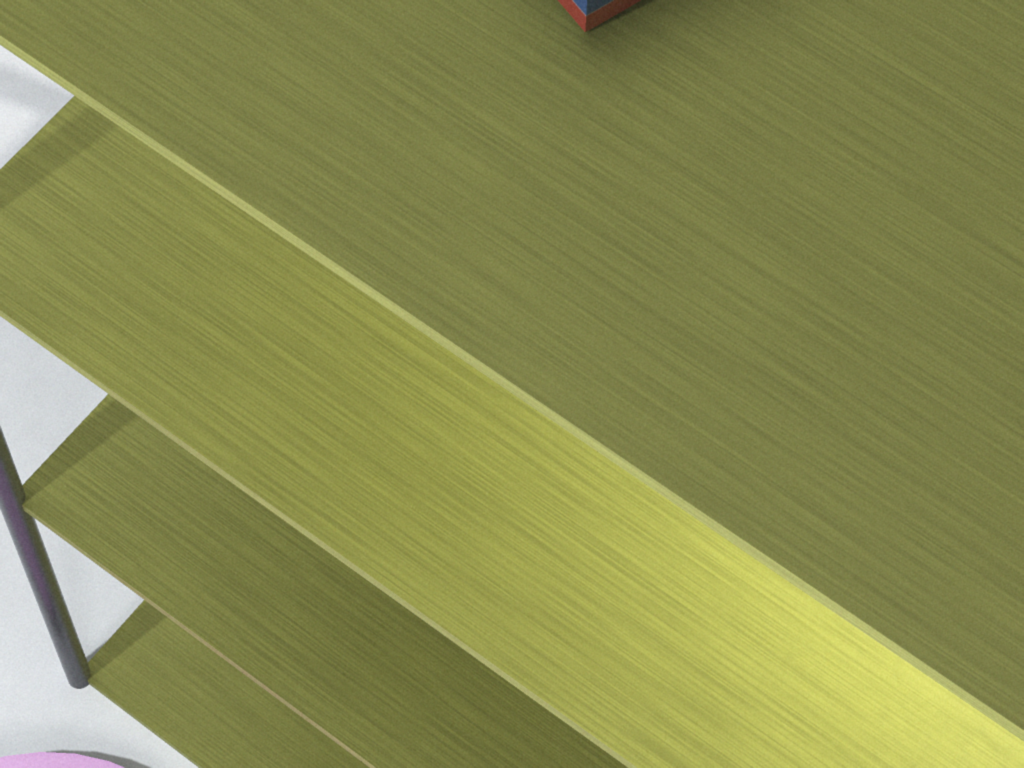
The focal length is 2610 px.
Operator: Estimate the distance from the camera to point (278, 48). (Unit: meters)
Robot: 0.696 meters.
Operator: From where the camera stands, is point (188, 263) or point (262, 738) closer?
Robot: Point (188, 263).
Operator: Out of point (996, 649) and point (678, 755), which one is the farther away?
Robot: Point (678, 755).
Operator: whats closer to the camera point (309, 767) or point (435, 115)
Robot: Point (435, 115).
